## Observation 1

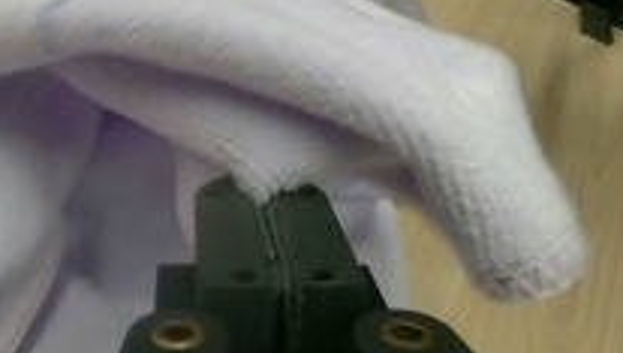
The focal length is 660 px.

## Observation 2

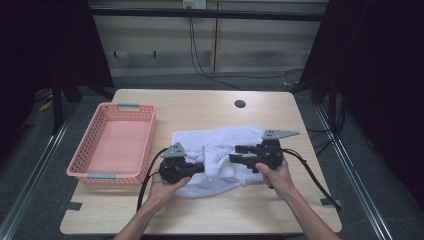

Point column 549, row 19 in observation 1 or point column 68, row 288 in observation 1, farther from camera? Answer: Point column 549, row 19 in observation 1.
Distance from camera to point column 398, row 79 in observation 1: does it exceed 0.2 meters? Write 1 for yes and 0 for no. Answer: 0
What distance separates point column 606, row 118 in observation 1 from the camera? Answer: 0.360 meters.
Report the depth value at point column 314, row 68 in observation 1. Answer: 0.099 meters.
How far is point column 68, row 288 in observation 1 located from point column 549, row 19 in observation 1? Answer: 0.348 meters.
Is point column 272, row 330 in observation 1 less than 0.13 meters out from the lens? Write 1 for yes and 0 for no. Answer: 1
